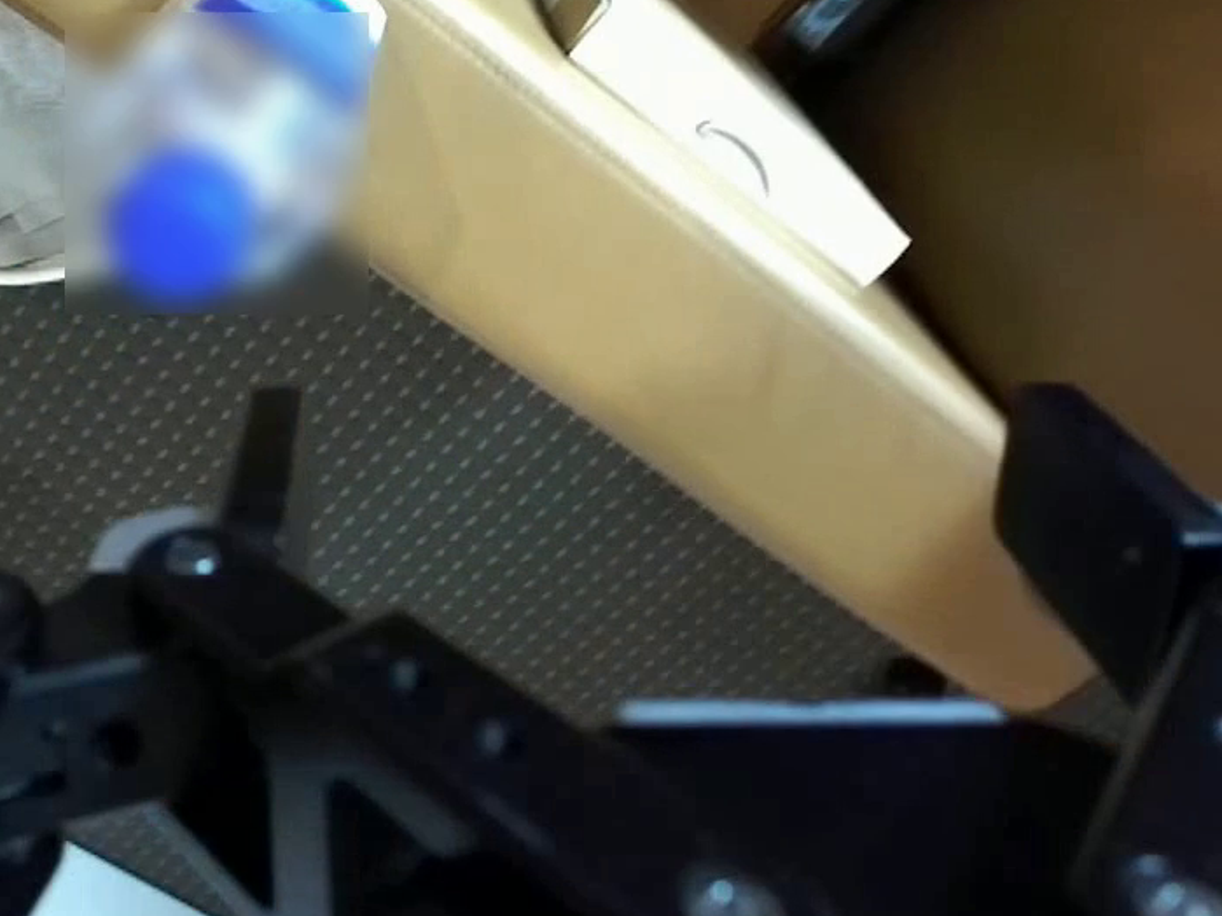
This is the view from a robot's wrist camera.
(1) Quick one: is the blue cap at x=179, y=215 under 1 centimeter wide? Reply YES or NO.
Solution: NO
